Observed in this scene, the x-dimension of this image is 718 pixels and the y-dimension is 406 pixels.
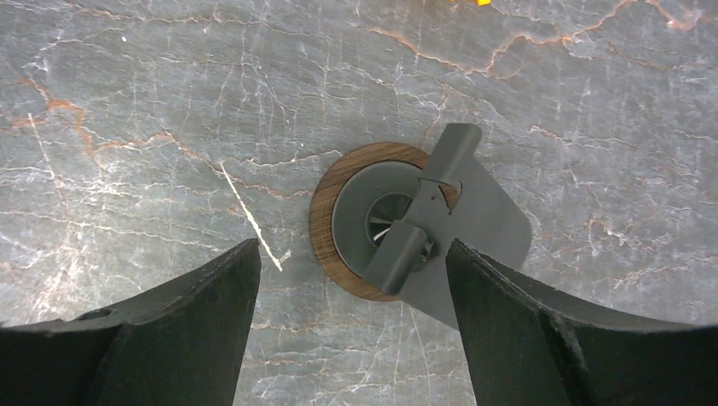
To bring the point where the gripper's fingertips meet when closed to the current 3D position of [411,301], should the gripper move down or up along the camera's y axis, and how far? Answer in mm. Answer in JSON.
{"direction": "down", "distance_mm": 23}

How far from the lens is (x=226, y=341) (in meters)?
0.109

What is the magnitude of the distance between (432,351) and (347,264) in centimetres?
8.3

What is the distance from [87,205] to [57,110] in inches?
1.89

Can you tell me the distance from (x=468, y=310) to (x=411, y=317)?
0.367 feet

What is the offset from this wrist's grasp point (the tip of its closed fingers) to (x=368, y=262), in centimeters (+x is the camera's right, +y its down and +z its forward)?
(0.8, 1.6, 5.8)

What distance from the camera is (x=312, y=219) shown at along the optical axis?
0.672 ft

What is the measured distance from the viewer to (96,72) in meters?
0.181

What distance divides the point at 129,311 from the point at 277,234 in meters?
0.128

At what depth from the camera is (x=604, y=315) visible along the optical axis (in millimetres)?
72

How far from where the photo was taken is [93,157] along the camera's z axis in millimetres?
182

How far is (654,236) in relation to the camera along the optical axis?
27.3 cm

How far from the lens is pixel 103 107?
0.182m

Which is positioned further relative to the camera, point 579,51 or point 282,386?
point 579,51

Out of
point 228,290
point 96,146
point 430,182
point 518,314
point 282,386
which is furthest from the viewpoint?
point 282,386

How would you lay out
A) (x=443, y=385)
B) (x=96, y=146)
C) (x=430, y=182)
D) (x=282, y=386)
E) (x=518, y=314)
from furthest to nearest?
(x=443, y=385), (x=282, y=386), (x=96, y=146), (x=430, y=182), (x=518, y=314)

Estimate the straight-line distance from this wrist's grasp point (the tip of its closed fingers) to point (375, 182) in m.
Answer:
0.066

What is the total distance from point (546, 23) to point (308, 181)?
0.192m

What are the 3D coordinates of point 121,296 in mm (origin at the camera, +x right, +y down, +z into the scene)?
(-121, 48, 187)

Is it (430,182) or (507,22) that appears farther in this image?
(507,22)

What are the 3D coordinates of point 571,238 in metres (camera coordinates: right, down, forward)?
(0.149, 0.024, 0.254)

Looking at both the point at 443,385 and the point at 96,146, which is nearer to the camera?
the point at 96,146

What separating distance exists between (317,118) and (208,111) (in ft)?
0.190

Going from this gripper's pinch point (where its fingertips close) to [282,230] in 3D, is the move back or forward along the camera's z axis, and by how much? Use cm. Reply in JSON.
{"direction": "forward", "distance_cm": 5.6}

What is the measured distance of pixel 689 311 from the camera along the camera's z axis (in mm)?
284

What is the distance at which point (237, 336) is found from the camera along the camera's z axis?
0.119m

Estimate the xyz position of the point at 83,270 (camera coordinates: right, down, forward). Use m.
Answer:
(-0.138, 0.033, 0.182)
